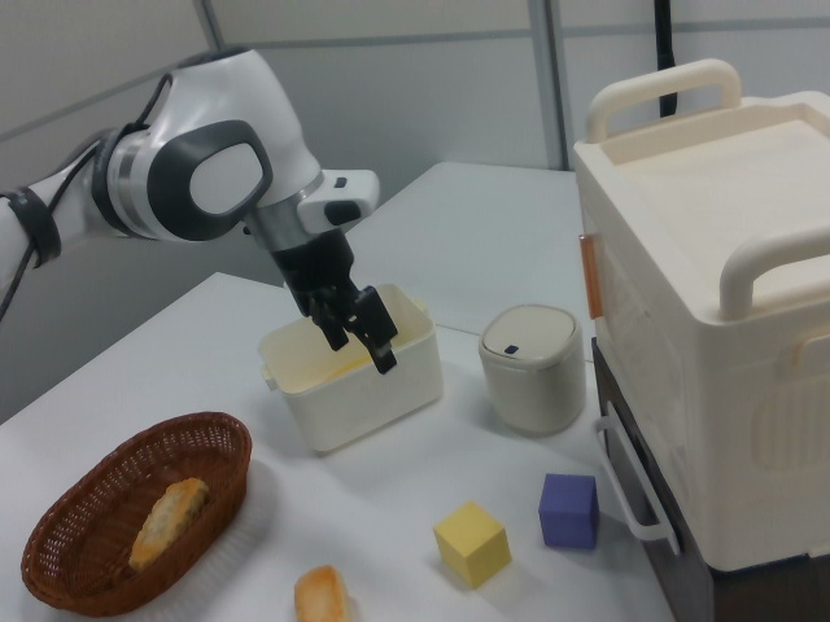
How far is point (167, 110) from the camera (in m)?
0.650
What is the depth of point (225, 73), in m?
0.651
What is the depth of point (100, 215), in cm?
69.2
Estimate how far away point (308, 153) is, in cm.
72.8
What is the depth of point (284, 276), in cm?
77.3
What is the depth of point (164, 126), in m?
0.639
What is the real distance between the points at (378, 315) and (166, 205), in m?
0.232
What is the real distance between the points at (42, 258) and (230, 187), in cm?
17.4
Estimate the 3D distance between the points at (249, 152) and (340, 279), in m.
0.166
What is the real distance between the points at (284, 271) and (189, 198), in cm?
16.0
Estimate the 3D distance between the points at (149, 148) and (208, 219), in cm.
7.2
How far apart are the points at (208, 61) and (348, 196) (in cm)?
16.3
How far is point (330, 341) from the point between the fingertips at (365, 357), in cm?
4.8
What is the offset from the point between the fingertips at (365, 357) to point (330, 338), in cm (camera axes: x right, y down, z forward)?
-4.0, -1.9, 1.9
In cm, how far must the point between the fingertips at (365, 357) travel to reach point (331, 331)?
5.1
